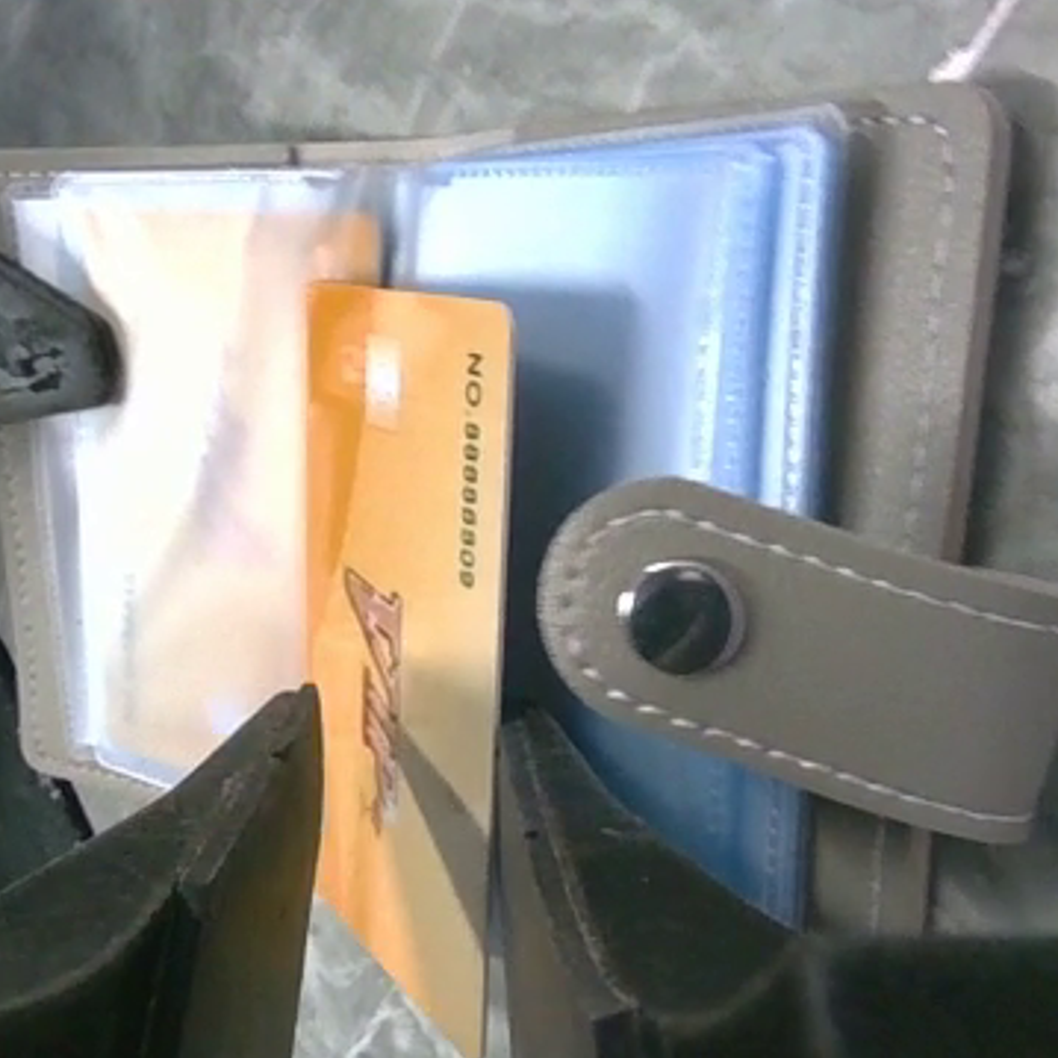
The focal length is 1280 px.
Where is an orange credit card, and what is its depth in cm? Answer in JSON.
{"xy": [408, 349], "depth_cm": 13.8}
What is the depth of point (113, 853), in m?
0.096
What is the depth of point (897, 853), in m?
0.119
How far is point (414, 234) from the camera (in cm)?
14.7
